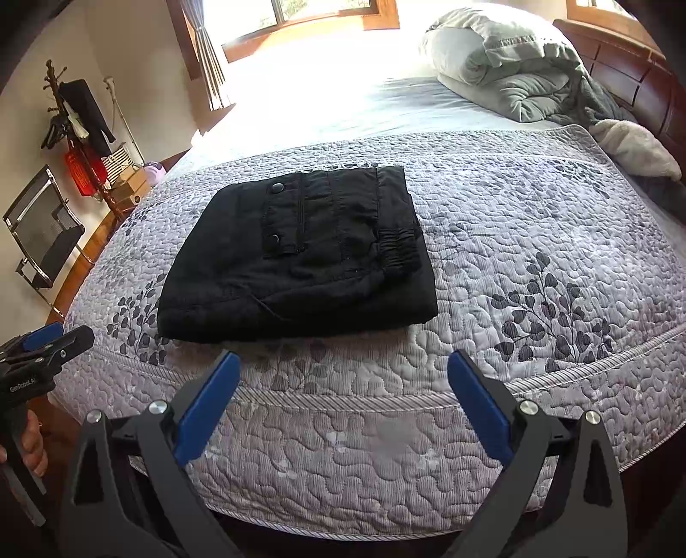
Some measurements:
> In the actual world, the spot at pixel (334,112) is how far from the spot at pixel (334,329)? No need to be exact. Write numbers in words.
Eighty-eight centimetres.
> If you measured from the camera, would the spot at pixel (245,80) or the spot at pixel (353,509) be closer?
The spot at pixel (353,509).
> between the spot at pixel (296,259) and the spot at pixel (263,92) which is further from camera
The spot at pixel (263,92).
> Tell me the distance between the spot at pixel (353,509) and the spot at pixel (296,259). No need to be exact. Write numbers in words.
Twenty-five centimetres.
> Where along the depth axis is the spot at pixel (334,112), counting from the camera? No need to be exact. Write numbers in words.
Eighty-two centimetres.
